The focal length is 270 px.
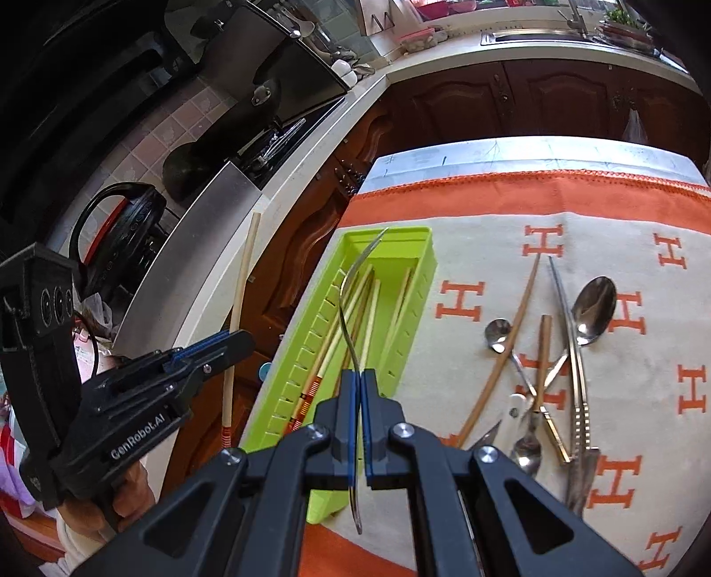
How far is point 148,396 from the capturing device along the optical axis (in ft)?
0.305

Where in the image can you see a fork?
(346,279)

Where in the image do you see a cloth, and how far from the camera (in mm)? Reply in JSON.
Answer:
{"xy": [556, 213], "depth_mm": 236}

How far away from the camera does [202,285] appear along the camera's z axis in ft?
1.227

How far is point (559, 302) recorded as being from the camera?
0.199 meters

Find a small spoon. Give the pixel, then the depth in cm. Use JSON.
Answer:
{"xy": [499, 334], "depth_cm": 21.1}

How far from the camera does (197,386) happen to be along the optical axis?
0.120m

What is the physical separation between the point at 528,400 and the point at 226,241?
1.478ft

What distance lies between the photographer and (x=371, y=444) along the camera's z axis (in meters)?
0.075

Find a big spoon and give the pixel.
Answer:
[593, 309]

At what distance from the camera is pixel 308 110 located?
0.742m

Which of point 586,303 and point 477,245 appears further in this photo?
point 477,245

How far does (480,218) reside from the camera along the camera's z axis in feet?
0.952

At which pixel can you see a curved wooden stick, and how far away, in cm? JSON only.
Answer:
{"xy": [505, 355], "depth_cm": 20.1}

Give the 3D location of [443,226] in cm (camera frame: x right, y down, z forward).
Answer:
(10.7, -9.9, 31.5)

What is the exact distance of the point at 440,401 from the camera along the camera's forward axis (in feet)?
0.715

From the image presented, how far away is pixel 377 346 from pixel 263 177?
0.413 m

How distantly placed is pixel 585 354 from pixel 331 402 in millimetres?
212

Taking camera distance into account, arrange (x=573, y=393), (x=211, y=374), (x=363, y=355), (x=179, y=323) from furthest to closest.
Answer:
(x=179, y=323) → (x=363, y=355) → (x=573, y=393) → (x=211, y=374)

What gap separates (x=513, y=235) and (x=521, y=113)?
2.019 feet

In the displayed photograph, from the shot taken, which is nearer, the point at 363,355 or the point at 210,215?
the point at 363,355

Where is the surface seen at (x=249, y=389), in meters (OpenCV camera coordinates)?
(-0.180, 0.141, 0.419)
